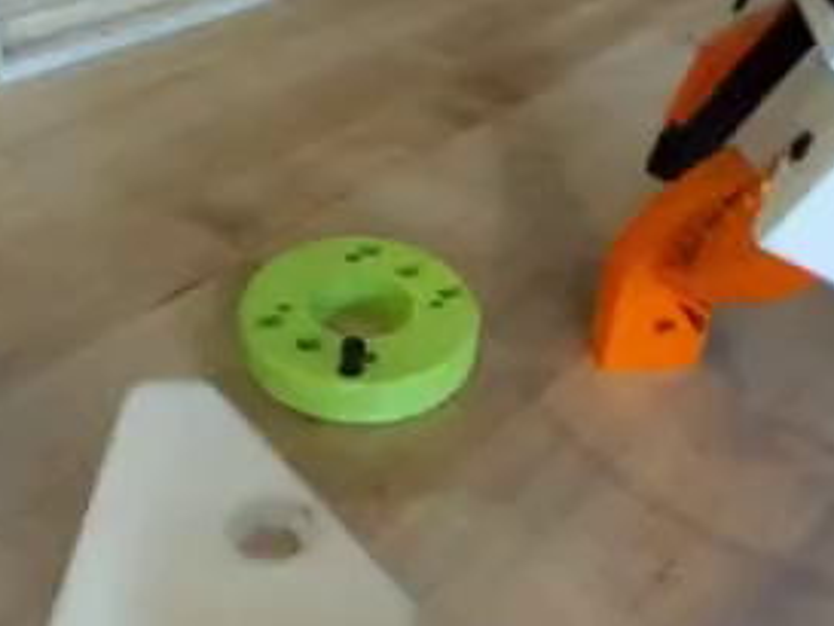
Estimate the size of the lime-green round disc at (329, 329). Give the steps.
True span ≈ 8.6 cm
Edge pixels: (239, 329), (478, 329)
Span in pixels = 478 - 239 = 239 px
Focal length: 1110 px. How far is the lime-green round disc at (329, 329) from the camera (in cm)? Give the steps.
Distance from the camera = focal length * true span / span in pixels = 1110 * 8.6 / 239 = 39.9 cm
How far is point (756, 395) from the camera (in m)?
0.417
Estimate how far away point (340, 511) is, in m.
0.361
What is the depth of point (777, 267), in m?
0.357
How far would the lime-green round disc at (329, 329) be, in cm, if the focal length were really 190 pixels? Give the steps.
Distance from the camera = focal length * true span / span in pixels = 190 * 8.6 / 239 = 6.8 cm
